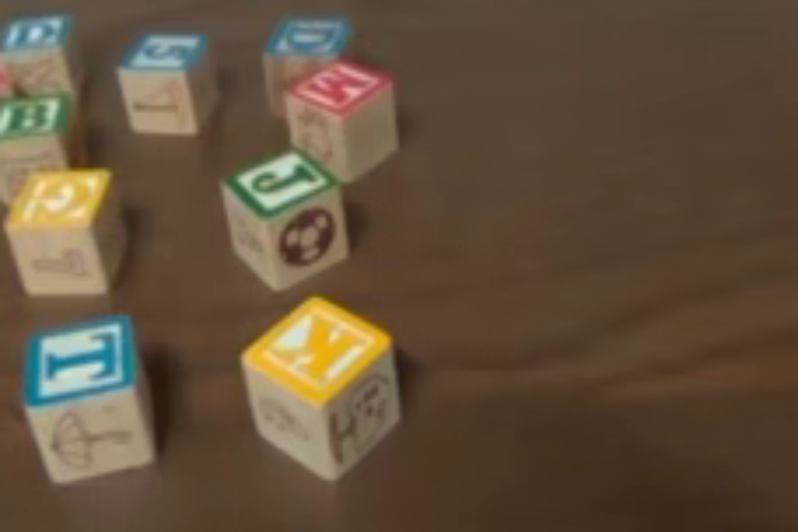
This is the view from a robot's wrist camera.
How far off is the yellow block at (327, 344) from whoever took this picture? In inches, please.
about 11.9 in
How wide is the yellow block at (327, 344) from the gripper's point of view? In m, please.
about 0.028 m
